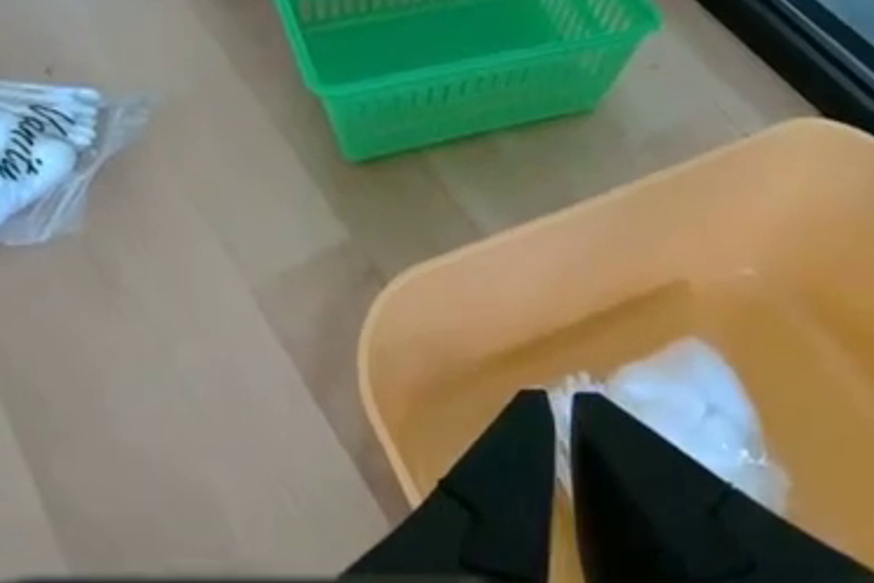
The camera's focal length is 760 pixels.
What distance is the green tray located at (x=469, y=12) from the robot's fingertips? A rough figure will do. Spell it out.
thirteen inches
Do we move right or left to line up with the orange tray located at (x=786, y=250)?
right
How far forward is the orange tray located at (x=786, y=250), measured from the fingertips along where the gripper points? A rough figure will do. Spell it out.
eight inches
